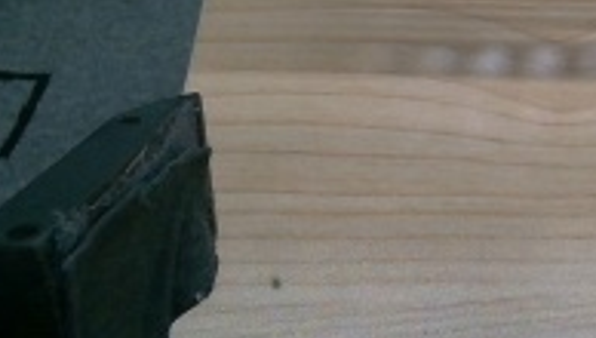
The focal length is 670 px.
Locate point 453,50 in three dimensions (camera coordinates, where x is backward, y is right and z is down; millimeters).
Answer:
(-175, 42, -32)

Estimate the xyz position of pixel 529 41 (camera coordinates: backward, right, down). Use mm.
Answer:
(-176, 64, -35)

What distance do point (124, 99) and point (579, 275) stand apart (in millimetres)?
1098

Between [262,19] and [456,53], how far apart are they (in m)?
0.054

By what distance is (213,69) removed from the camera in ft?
0.576

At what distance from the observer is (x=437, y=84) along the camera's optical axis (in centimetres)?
16.8

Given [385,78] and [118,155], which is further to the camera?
[385,78]

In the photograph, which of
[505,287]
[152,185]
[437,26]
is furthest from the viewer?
[437,26]

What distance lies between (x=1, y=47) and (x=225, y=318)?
4.109 ft

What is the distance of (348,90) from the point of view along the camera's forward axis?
0.169 meters

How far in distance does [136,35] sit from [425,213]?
46.88 inches

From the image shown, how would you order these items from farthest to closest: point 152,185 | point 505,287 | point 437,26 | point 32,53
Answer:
point 32,53, point 437,26, point 505,287, point 152,185

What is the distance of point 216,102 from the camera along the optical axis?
0.169 meters

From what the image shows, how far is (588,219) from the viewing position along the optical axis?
0.141 m

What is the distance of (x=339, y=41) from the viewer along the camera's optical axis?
180 mm

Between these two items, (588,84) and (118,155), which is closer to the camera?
(118,155)

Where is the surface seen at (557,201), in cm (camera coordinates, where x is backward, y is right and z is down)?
(-14.4, 5.9, 0.8)

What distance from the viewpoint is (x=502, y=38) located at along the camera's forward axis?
0.177m

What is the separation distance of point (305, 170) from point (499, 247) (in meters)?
0.047

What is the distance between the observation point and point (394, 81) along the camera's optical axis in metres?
0.170

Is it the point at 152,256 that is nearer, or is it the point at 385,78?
the point at 152,256

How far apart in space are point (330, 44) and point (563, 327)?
9.4 cm

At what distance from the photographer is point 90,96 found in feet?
3.857
